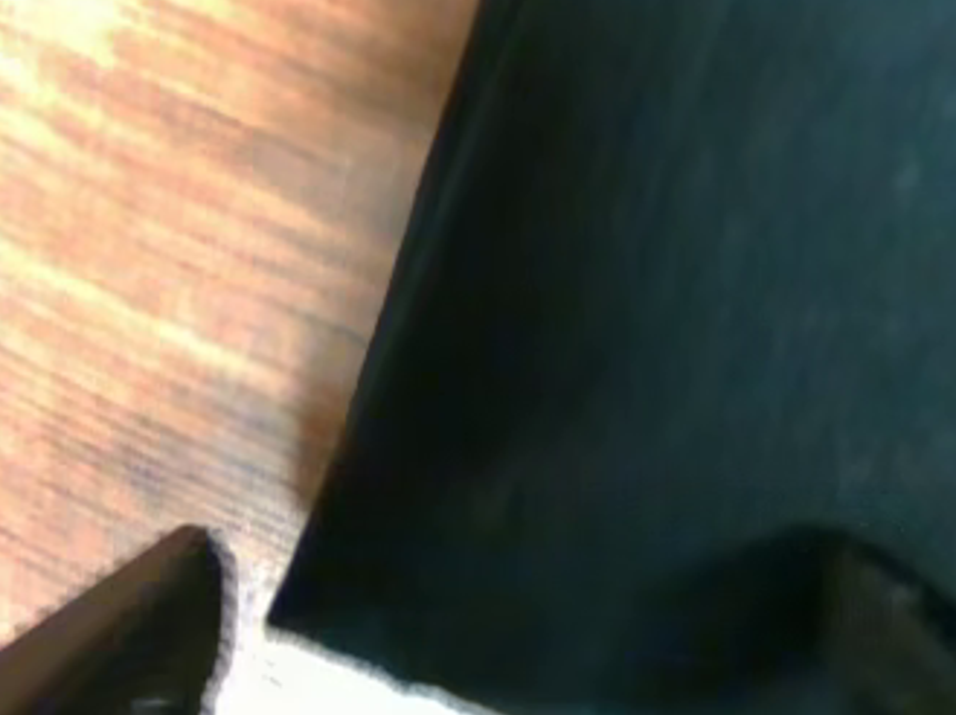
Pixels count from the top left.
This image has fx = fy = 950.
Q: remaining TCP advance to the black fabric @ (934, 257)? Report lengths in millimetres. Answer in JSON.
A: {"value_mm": 17}
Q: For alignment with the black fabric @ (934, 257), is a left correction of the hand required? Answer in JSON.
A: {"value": false}
